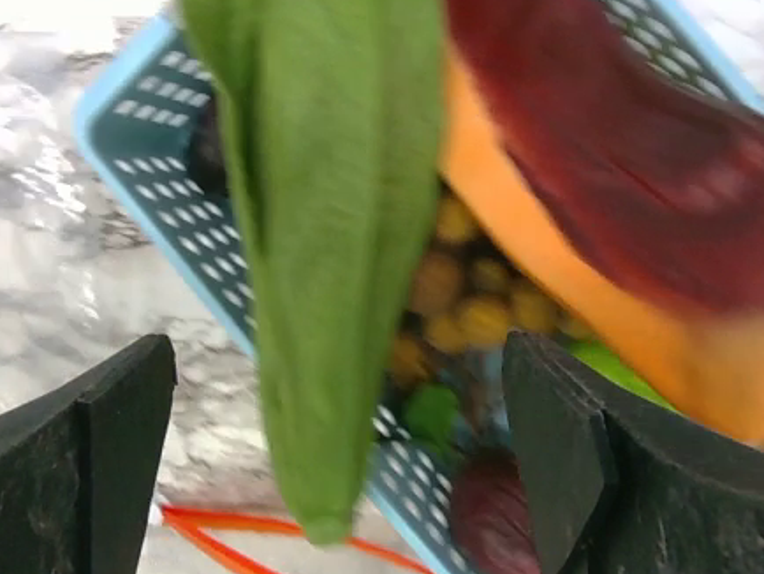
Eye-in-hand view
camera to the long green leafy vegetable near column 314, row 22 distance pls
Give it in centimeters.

Roughly 21.5 centimeters.

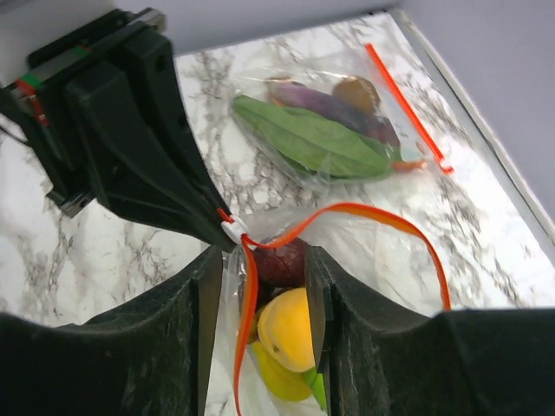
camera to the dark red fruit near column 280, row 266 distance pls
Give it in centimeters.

Roughly 37.1 centimeters.

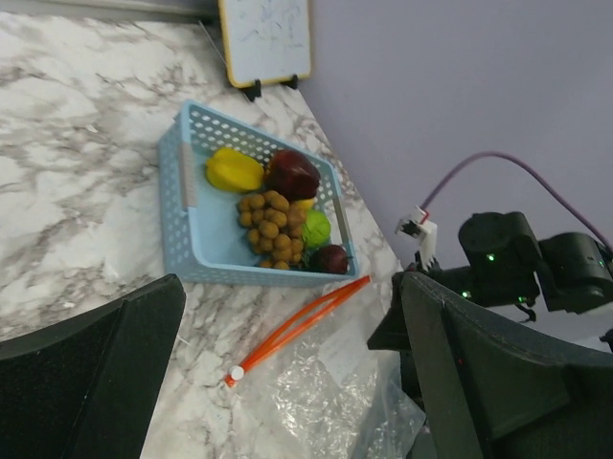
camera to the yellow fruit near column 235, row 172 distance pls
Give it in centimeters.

Roughly 51.7 centimeters.

